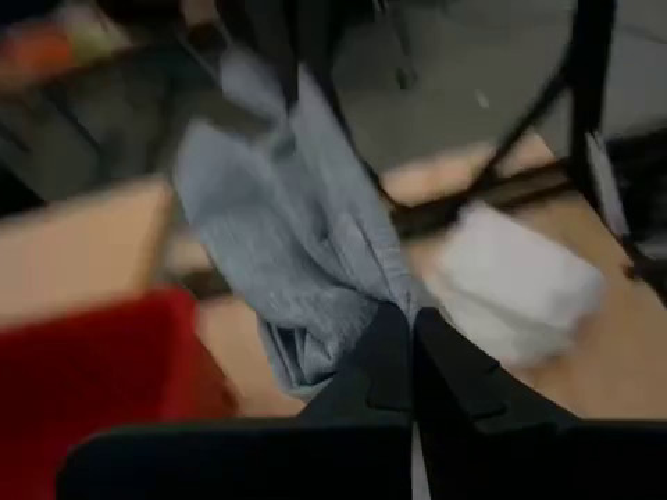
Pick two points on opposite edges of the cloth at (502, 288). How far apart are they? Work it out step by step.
Physical size ≈ 19.6 cm
Edges: (440, 253), (574, 328)
Apparent size = √((574 - 440)² + (328 - 253)²) = 154 px
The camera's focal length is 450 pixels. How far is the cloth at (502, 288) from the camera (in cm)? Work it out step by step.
Distance from the camera = focal length · physical size / apparent size = 450 · 19.6 / 154 = 57.3 cm
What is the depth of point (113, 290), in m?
0.841
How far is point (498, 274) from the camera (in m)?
0.580
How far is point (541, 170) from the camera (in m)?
0.783
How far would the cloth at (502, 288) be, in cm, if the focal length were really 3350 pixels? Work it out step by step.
Distance from the camera = focal length · physical size / apparent size = 3350 · 19.6 / 154 = 426.4 cm
